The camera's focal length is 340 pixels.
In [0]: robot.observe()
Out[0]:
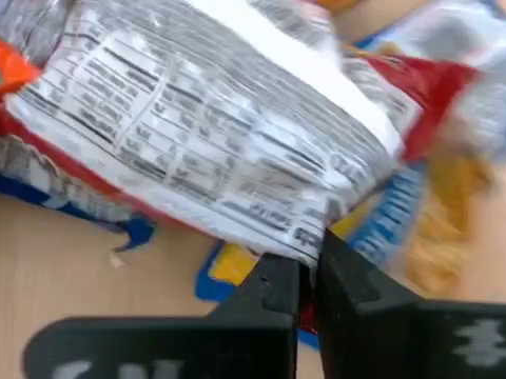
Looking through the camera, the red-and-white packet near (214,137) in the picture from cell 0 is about 103 millimetres away.
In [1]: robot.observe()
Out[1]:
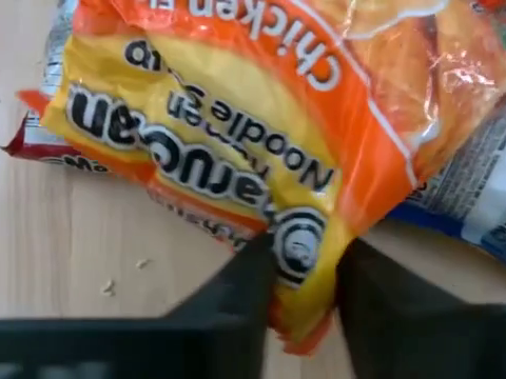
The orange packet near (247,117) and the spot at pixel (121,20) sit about 46 millimetres from each other.
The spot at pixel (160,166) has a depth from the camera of 95 millimetres.
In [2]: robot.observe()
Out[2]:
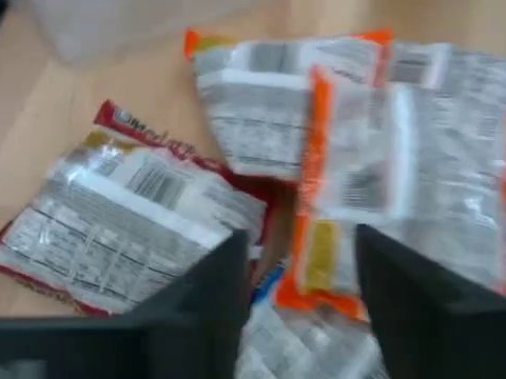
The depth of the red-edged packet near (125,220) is 189 millimetres.
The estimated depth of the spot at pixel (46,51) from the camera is 260 millimetres.
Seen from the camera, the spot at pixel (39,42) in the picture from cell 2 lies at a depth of 263 millimetres.
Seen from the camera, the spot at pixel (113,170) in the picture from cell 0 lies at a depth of 110 millimetres.
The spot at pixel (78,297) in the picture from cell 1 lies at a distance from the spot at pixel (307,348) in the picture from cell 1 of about 109 millimetres.
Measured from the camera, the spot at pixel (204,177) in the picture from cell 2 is 210 millimetres away.
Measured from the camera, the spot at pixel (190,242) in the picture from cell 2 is 191 millimetres away.
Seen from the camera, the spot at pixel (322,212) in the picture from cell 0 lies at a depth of 95 millimetres.
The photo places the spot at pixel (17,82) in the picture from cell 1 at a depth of 185 millimetres.
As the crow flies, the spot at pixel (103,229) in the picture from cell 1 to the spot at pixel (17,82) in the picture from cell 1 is 98 millimetres.
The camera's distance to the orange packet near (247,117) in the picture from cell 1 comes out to 86 millimetres.
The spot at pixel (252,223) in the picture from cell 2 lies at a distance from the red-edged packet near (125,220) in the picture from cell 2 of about 73 millimetres.
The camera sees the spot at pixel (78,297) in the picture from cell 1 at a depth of 153 millimetres.
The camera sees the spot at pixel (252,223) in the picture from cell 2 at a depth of 210 millimetres.
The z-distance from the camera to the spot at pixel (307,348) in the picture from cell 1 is 95 millimetres.
